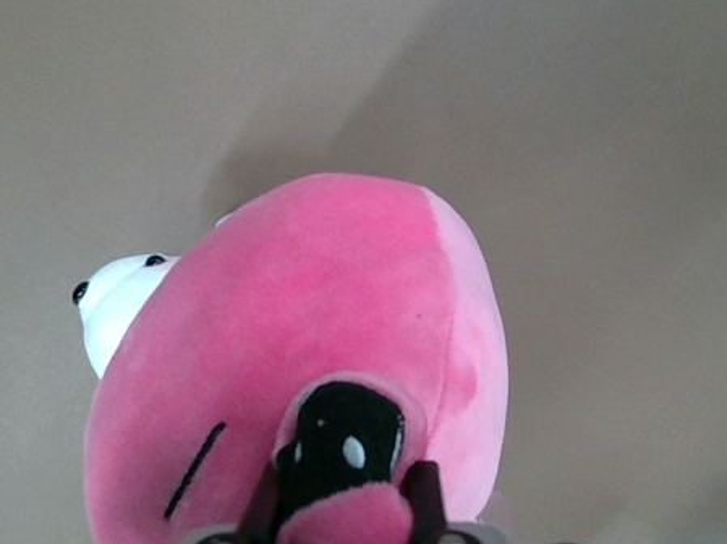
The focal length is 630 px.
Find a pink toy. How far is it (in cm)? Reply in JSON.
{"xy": [321, 342], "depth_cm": 16.8}
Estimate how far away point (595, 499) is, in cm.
57.7
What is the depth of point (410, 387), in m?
0.160
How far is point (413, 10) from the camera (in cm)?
42.9
